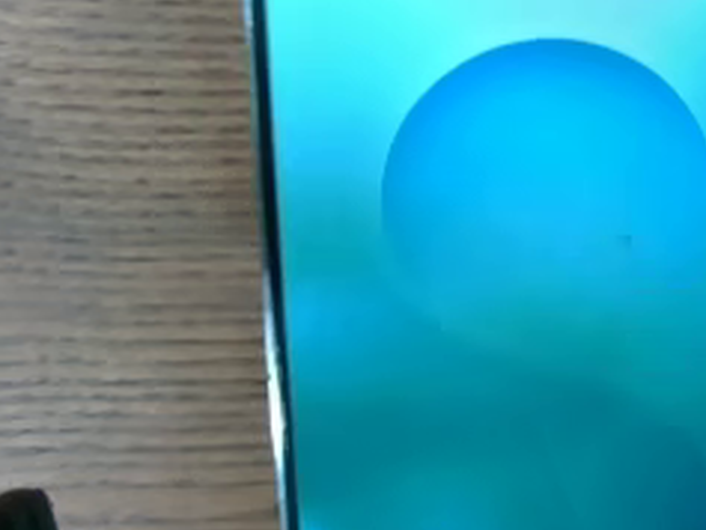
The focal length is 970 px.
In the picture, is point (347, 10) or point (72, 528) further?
point (72, 528)

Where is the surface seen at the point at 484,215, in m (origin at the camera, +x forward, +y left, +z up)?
(0.124, -0.017, 0.006)

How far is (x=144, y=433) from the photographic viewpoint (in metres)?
0.148

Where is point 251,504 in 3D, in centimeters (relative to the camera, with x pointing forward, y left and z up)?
(15.1, 1.4, -3.5)

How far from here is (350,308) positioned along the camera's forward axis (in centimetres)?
13.1

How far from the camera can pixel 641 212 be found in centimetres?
12.2

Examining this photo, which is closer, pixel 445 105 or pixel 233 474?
pixel 445 105

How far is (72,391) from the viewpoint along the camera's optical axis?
0.479ft

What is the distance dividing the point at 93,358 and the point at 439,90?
62 mm

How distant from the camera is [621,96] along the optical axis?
117 millimetres

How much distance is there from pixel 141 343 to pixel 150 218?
0.019 m

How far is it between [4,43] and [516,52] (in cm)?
6.3

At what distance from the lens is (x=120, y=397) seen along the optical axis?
146 millimetres

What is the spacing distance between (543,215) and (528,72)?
19 mm

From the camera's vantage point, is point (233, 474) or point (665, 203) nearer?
point (665, 203)

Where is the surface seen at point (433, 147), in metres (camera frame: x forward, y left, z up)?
(0.122, -0.010, 0.015)

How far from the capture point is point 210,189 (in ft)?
0.434

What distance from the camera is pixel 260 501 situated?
5.95 inches

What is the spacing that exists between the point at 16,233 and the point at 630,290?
3.20 inches

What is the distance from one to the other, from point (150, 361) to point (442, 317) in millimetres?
42

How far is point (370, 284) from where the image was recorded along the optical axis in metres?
0.130
